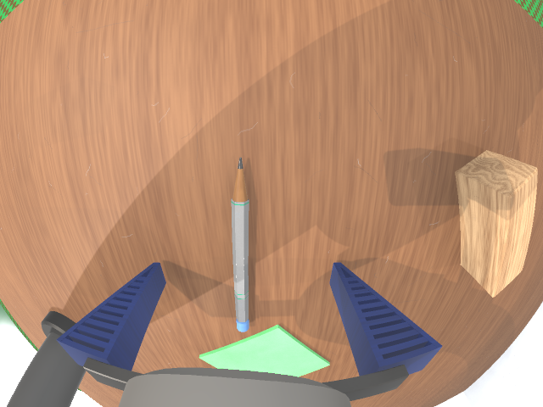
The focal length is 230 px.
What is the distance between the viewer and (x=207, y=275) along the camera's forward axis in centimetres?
13.0

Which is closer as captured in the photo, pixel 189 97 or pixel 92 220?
pixel 189 97

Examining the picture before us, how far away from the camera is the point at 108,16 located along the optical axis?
7.1 cm

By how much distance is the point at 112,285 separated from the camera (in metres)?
0.134

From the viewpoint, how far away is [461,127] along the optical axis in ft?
0.326

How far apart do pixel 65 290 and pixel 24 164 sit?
11.6 centimetres

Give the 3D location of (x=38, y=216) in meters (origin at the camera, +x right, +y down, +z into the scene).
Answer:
(-0.179, 0.010, 0.112)

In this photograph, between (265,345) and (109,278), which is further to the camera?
(265,345)

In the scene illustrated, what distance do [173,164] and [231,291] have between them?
83 millimetres

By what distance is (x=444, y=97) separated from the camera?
9.3 centimetres

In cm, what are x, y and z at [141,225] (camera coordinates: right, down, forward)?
(-7.4, 1.2, 11.6)

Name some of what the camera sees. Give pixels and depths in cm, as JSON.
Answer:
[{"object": "pencil", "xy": [240, 248], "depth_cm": 11.4}, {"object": "block", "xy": [495, 217], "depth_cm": 8.2}, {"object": "tile", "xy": [267, 354], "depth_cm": 16.0}]

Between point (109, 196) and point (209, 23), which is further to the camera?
point (109, 196)

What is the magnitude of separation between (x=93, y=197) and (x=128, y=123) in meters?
0.052

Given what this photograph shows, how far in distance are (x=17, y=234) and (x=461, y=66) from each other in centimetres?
36.5

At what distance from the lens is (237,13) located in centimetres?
7.9

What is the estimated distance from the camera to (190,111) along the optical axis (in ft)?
0.313

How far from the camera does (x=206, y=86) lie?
0.092m
